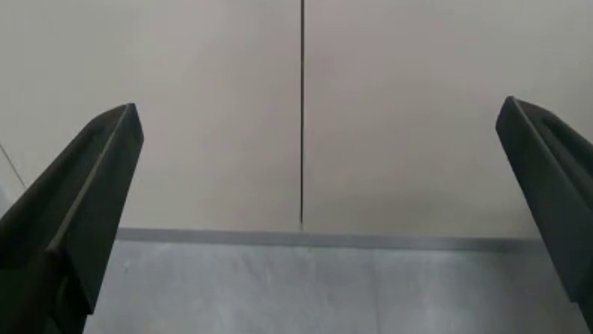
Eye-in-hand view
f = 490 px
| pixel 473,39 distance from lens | 47.3cm |
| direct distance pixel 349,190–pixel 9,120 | 42.7cm |
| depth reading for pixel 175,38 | 48.3cm |
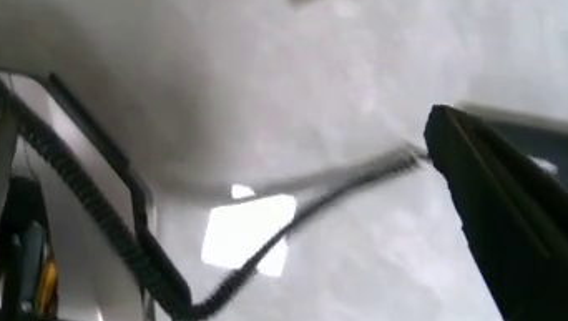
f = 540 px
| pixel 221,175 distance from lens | 76.0cm |
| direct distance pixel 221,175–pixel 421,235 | 29.9cm |
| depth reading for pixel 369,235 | 81.4cm |
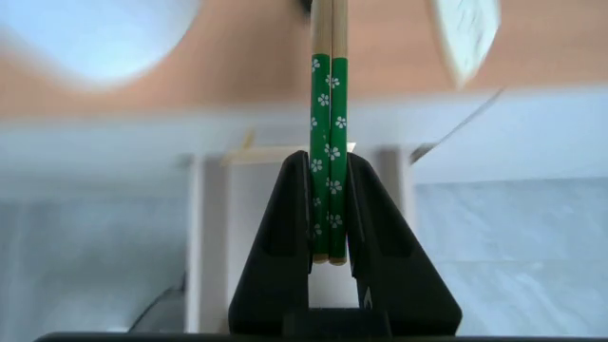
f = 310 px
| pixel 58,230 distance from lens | 101.8cm |
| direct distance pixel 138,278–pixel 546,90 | 109.0cm |
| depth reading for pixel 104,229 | 100.5cm |
